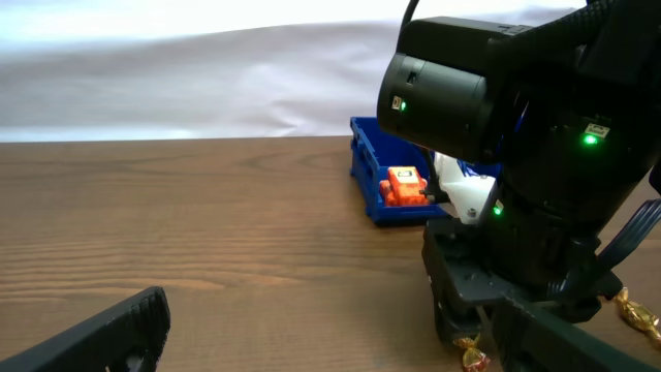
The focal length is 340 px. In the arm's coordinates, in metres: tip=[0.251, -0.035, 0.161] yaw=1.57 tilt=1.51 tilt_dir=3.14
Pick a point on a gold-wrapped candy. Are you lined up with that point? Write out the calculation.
Gold-wrapped candy: pixel (636, 314)
Where the gripper would land if lowered straight down: below the picture
Offset right in the picture ≈ 0.270 m
Offset up in the picture ≈ 0.146 m
Picture right, in the arm's axes = (cos(yaw), sin(yaw)) = (cos(1.57), sin(1.57)) = (0.001, 1.000)
Picture up, in the arm's axes = (-sin(yaw), cos(yaw)) = (-1.000, 0.001)
Move = offset right · picture right + offset up · picture up = 0.270 · (0.001, 1.000) + 0.146 · (-1.000, 0.001) = (-0.146, 0.270) m
Target = tip + move = (0.251, -0.035) + (-0.146, 0.270) = (0.105, 0.235) m
Distance to move = √((-0.146)² + 0.270²) = 0.307 m
Lined up (within 0.02 m)? 0.307 ≥ 0.02, so no
